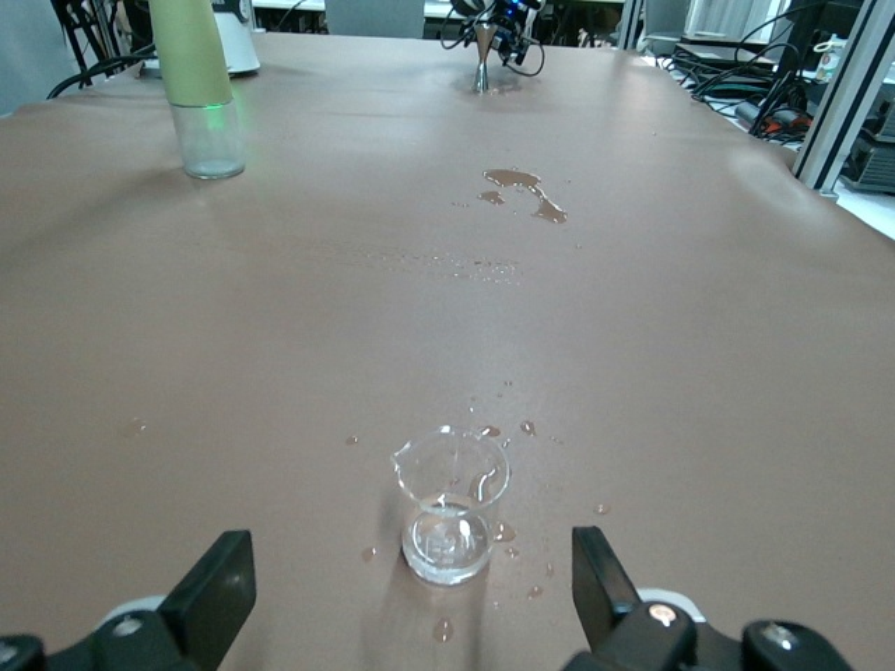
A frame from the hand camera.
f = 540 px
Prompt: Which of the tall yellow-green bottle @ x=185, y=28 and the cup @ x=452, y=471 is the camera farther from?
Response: The tall yellow-green bottle.

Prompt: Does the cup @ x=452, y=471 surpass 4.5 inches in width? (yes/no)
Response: No.

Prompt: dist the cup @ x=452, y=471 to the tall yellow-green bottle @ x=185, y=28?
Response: 547 millimetres.

